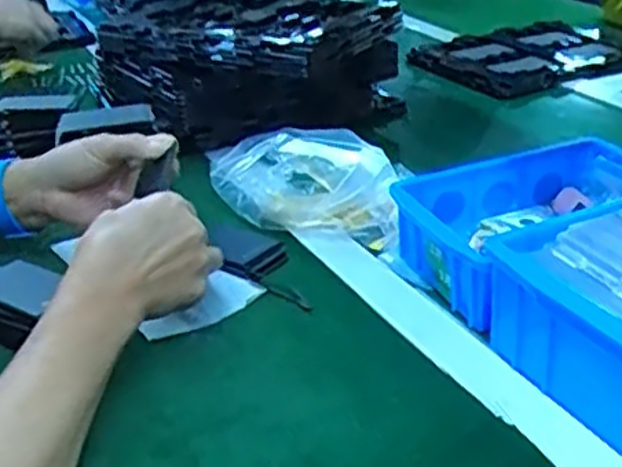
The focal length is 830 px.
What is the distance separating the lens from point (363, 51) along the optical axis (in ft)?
3.150

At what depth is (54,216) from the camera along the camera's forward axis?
0.676 m

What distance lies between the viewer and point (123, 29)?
0.943 m

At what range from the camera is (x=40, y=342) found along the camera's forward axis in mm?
451

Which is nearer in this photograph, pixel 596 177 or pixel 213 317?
pixel 213 317

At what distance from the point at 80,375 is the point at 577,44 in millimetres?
1033

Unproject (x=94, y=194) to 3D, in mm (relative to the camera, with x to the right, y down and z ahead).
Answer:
(-173, -30, 675)

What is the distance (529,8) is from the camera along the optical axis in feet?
5.451

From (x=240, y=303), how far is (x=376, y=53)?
48.0 cm

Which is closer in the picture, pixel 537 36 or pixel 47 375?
pixel 47 375

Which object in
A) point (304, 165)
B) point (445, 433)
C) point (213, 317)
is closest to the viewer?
point (445, 433)

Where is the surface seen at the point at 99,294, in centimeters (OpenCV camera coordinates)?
(-12.3, 3.5, 48.6)

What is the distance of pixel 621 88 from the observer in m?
1.034

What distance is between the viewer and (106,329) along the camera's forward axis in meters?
0.476

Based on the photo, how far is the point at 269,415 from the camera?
1.641 ft

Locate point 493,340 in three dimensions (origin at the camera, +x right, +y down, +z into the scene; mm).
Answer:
(121, 71, 540)

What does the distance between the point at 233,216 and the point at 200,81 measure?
18.7 cm

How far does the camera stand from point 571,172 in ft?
2.307

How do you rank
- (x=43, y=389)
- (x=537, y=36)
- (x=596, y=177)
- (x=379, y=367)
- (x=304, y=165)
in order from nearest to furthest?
(x=43, y=389), (x=379, y=367), (x=596, y=177), (x=304, y=165), (x=537, y=36)

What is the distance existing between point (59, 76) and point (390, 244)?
675mm

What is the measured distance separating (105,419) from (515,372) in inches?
9.96

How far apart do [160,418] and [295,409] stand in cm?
8.1

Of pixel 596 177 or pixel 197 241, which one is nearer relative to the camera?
pixel 197 241
